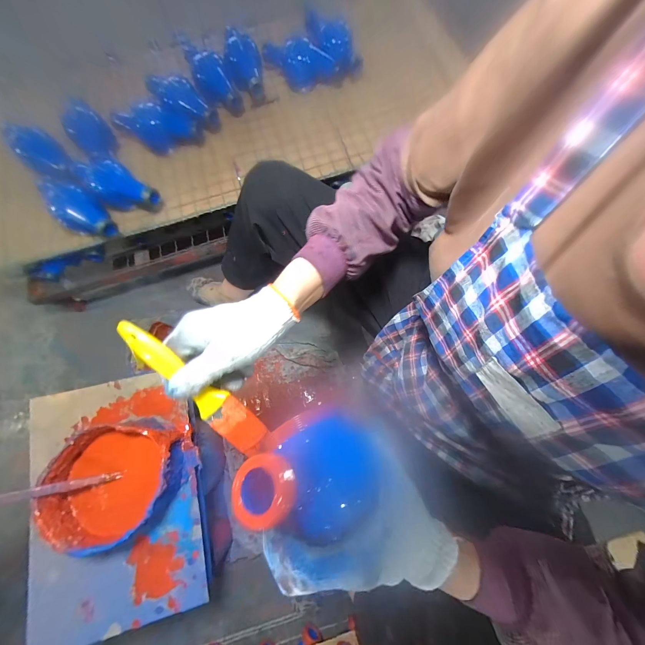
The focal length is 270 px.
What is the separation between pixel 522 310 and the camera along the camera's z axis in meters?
0.177

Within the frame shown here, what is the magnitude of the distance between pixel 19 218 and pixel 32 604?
2.619 ft

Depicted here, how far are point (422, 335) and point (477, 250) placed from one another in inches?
7.15

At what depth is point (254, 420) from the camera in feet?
0.907

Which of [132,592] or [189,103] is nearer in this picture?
[132,592]

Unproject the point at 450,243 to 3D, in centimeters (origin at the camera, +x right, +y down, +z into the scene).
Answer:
(14.1, -8.7, 30.1)

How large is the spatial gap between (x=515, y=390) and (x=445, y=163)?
201mm

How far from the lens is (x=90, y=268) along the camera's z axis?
75.2 cm

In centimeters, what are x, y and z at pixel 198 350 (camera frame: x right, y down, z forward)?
(-11.5, 2.6, 25.2)

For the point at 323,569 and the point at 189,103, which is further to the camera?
the point at 189,103

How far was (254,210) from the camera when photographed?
398 millimetres

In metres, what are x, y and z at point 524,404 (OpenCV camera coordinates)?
(0.147, 0.060, 0.198)

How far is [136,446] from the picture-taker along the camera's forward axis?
44.2 cm

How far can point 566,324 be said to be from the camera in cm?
15.1

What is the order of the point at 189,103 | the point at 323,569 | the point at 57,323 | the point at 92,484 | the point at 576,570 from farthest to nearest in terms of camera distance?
the point at 57,323
the point at 189,103
the point at 92,484
the point at 576,570
the point at 323,569

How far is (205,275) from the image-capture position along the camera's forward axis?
2.909ft

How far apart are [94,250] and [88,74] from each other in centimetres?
51.3

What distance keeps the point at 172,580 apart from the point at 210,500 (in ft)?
0.717

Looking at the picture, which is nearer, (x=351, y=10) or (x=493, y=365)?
(x=493, y=365)

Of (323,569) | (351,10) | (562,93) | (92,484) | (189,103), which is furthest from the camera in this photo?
(189,103)

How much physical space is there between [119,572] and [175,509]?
0.109m

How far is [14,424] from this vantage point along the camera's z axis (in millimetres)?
734

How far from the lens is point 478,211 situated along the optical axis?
0.251 meters
